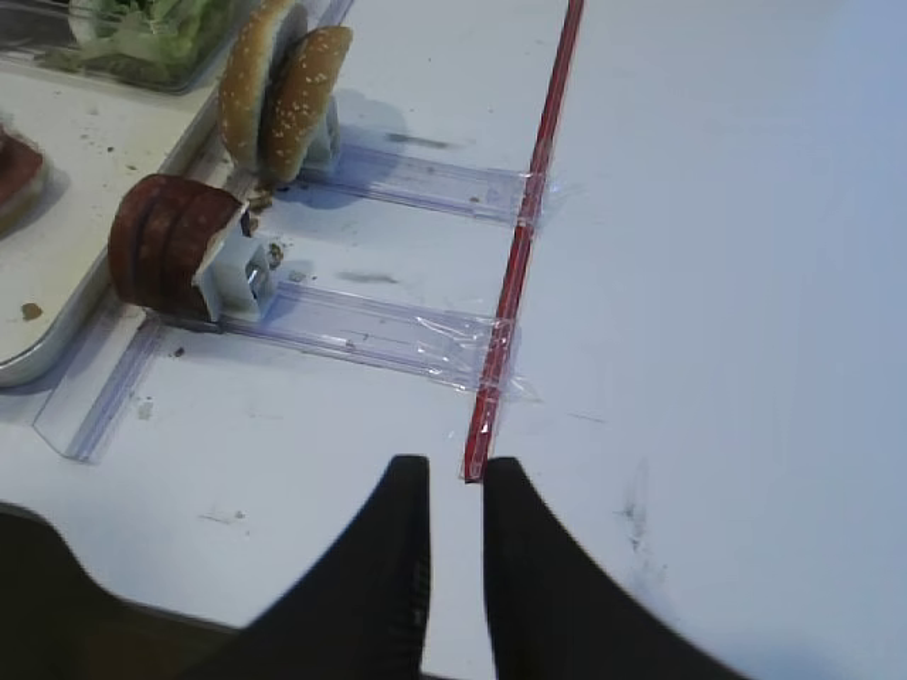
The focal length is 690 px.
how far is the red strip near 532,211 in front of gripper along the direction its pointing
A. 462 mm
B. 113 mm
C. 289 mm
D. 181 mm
C.
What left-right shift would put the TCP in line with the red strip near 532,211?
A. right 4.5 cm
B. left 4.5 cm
A.
